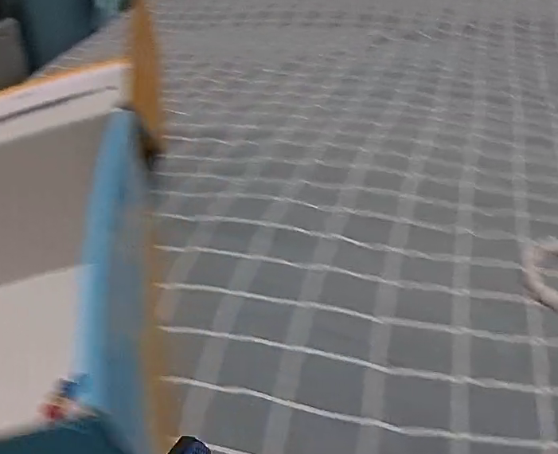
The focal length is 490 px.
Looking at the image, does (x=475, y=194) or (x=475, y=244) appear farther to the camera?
(x=475, y=194)

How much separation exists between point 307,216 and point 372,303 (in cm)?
10.9

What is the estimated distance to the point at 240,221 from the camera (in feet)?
1.294

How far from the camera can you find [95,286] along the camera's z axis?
0.182 metres

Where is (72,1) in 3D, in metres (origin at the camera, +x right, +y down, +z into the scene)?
(-0.493, -0.511, 0.957)

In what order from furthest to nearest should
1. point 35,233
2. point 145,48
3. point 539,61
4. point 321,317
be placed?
point 539,61
point 145,48
point 35,233
point 321,317

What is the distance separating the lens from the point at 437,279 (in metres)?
0.324

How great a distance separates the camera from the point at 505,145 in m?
0.493

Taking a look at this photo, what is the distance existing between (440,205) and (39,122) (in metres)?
0.452

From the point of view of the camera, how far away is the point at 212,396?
268mm

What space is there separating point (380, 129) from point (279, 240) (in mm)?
226

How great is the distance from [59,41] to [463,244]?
981 mm

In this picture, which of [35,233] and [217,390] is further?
[35,233]

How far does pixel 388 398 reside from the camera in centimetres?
25.3

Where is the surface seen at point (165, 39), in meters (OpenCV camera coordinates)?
(-0.243, -0.375, 0.919)

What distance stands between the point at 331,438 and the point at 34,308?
0.814 ft

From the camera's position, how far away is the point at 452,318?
294 mm

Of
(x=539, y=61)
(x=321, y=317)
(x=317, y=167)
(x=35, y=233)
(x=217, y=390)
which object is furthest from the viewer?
(x=539, y=61)

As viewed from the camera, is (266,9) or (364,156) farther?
(266,9)

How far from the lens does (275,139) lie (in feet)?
1.710

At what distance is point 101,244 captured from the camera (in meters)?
0.202

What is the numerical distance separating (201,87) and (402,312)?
50.0cm

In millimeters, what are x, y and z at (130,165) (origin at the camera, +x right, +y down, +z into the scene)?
(-95, -40, 300)
